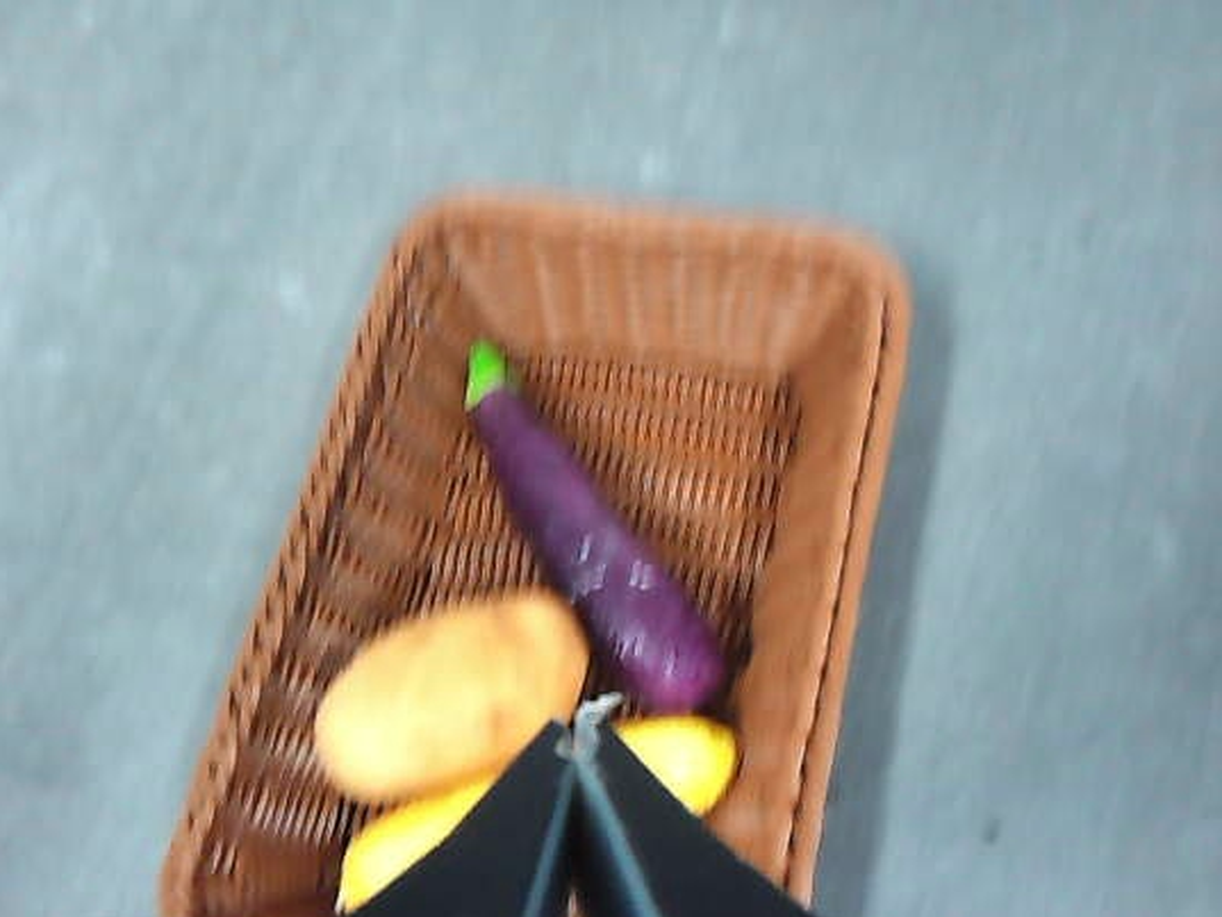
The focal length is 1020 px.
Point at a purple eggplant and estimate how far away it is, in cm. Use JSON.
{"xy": [645, 624], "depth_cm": 33.7}
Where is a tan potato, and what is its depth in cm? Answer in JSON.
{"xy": [451, 688], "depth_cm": 31.8}
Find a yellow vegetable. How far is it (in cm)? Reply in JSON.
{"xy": [690, 752], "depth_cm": 32.8}
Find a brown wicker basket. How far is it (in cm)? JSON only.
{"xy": [715, 358], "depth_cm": 41.4}
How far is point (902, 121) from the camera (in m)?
0.459
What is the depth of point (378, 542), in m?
0.381
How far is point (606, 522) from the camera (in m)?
0.354
